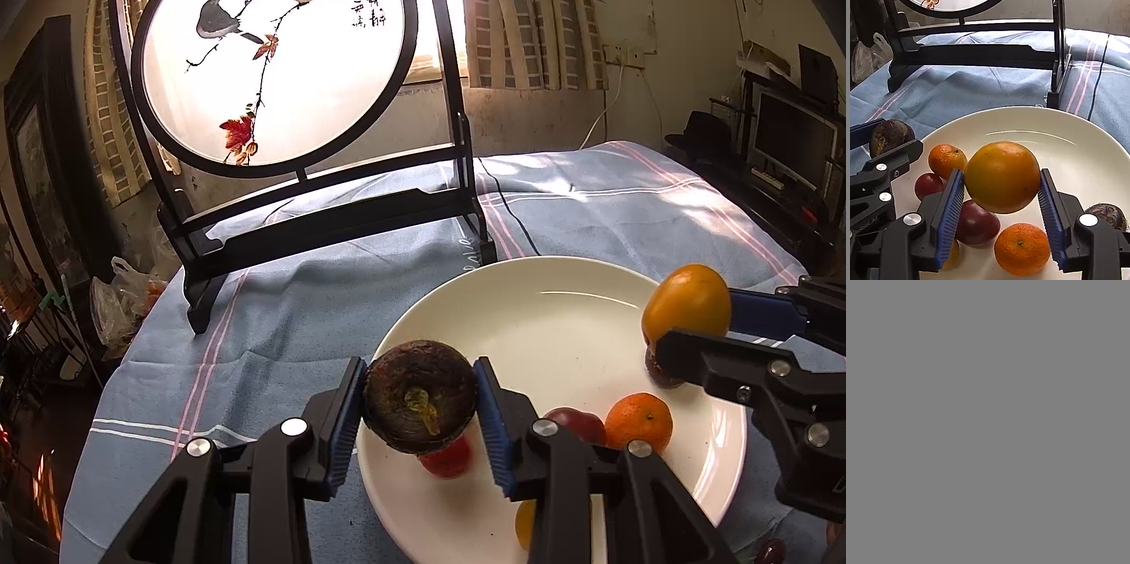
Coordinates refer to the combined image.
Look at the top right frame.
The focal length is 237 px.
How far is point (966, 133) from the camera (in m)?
0.29
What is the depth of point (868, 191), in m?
0.12
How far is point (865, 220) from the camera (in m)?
0.09
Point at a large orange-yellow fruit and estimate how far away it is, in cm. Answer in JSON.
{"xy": [1002, 177], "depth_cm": 10.8}
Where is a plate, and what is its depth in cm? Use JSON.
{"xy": [1096, 161], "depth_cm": 23.1}
